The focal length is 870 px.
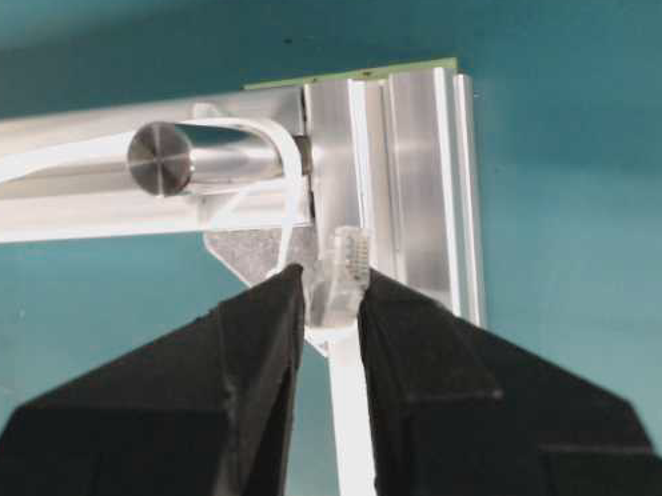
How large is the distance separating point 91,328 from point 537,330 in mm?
122

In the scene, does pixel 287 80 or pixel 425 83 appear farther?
pixel 287 80

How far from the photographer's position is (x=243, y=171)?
0.151 metres

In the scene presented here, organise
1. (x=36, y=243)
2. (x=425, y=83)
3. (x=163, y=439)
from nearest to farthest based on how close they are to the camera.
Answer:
(x=163, y=439) < (x=425, y=83) < (x=36, y=243)

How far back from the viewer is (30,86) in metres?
0.226

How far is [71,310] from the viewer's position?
0.241m

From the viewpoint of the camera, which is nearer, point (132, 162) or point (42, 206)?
point (132, 162)

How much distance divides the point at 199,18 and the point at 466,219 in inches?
3.19

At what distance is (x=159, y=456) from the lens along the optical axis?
73 millimetres

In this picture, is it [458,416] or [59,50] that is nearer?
[458,416]

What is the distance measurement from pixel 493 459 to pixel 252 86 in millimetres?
144

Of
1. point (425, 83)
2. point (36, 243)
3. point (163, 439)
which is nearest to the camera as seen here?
point (163, 439)

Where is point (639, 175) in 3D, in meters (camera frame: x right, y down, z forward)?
(0.065, -0.015, 0.184)

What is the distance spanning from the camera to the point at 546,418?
0.266ft

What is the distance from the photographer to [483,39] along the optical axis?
0.189m

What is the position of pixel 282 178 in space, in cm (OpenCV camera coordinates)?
(-1.0, -1.4, 17.0)

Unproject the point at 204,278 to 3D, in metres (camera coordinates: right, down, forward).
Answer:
(-0.033, 0.008, 0.225)

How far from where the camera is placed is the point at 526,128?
189 mm

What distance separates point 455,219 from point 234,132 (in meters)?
0.049

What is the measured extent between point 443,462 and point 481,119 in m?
0.128

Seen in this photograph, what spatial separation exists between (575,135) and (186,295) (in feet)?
0.347

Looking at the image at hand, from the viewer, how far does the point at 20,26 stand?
0.729 feet

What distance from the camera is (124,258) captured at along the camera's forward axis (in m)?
0.231
